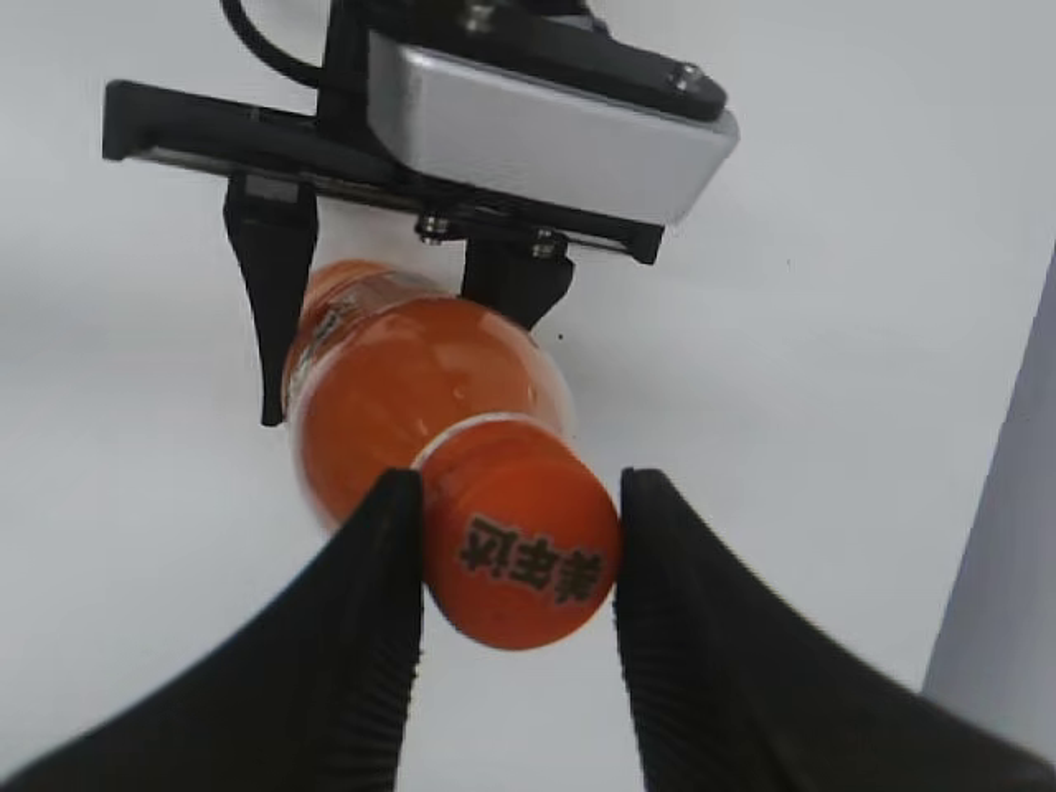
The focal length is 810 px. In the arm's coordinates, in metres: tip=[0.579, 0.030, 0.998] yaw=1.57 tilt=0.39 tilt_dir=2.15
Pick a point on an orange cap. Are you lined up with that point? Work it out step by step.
Orange cap: at (520, 560)
Spot straight below the gripper: (524, 535)
Offset right in the image ≈ -0.003 m
Offset up in the image ≈ 0.000 m
Image right, in the arm's axes = (cos(yaw), sin(yaw)) = (cos(1.57), sin(1.57)) = (0.001, 1.000)
Image up, in the arm's axes = (-sin(yaw), cos(yaw)) = (-1.000, 0.001)
Move = offset right × image right + offset up × image up = -0.003 × (0.001, 1.000) + 0.000 × (-1.000, 0.001) = (0.000, -0.003) m
Target = tip + move = (0.579, 0.030) + (0.000, -0.003) = (0.579, 0.027) m
Length of the move = √(0.000² + (-0.003)²) = 0.003 m
Lined up (within 0.02 m)? 0.003 < 0.02, so yes
